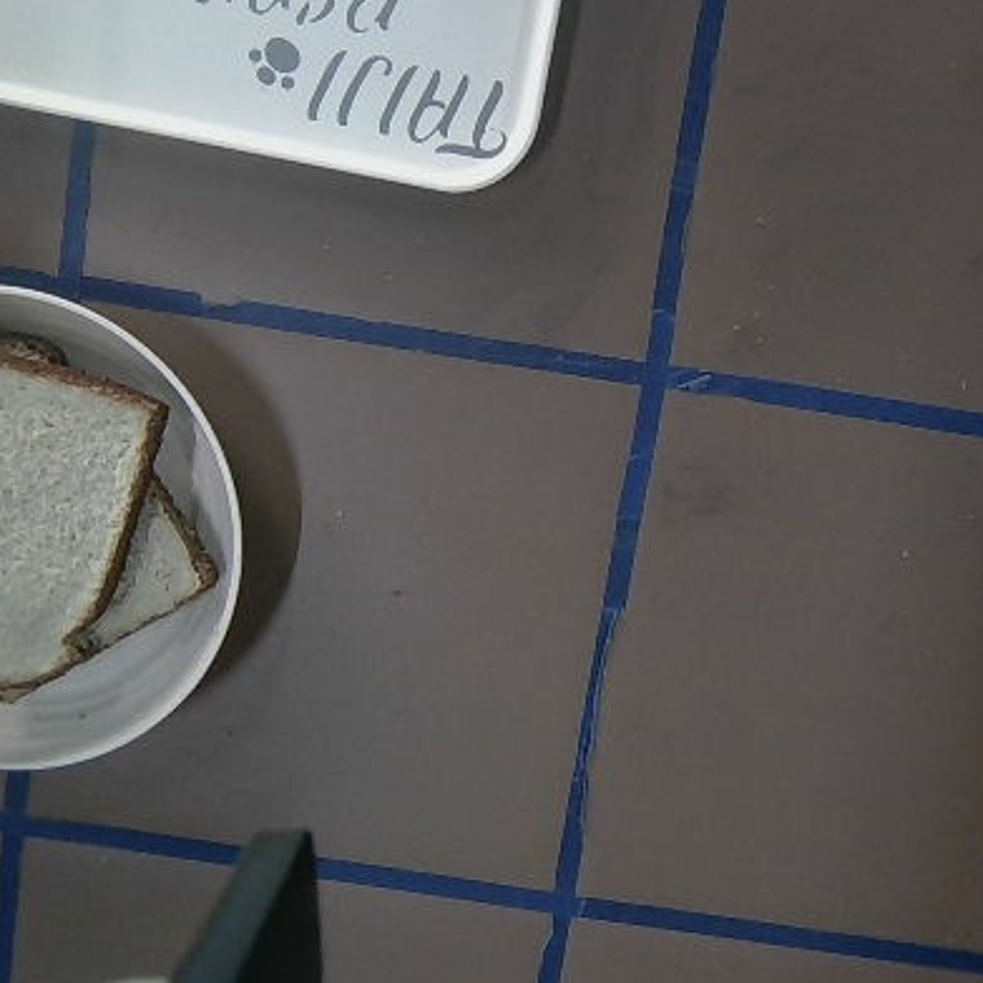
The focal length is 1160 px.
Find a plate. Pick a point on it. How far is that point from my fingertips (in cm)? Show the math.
Where the fingertips would meet: at (666, 859), depth ≈ 16.0 cm
Plate: at (89, 712), depth ≈ 49.8 cm
Ahead = object depth - fingertip depth = 49.8 - 16.0 = 33.8 cm
Right of the fingertips ≈ -22.5 cm
Down from the fingertips ≈ 6.5 cm
Straight-line distance = √(ahead² + right² + down²) = √(33.8² + (-22.5)² + 6.5²) = 41.1 cm
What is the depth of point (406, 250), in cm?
48.0
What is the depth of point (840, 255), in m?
0.481
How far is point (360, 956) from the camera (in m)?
0.522
